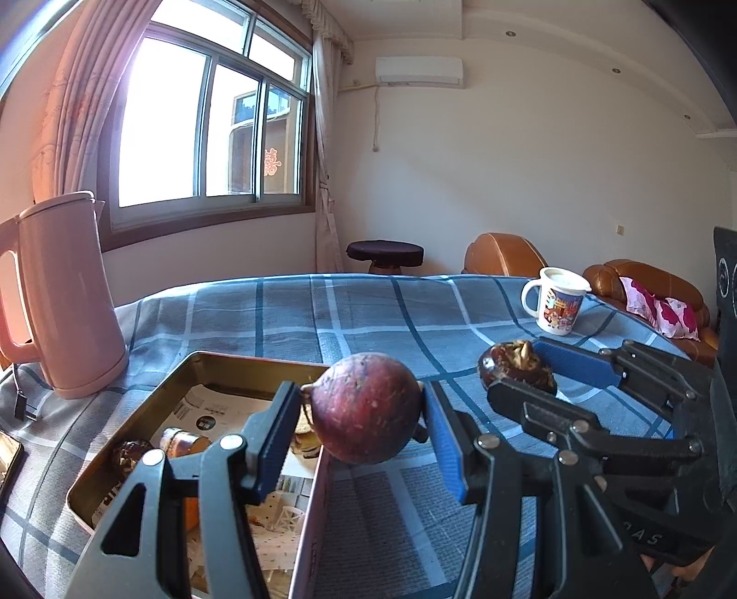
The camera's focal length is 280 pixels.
In a per-half count of items, which half's total, left or right, does the dark fruit at (515, 361) add to?
=> Right
If the picture were gradually cropped from its left side, which of the dark fruit at (515, 361) or the round reddish-purple fruit at (367, 400) would survive longer?
=> The dark fruit
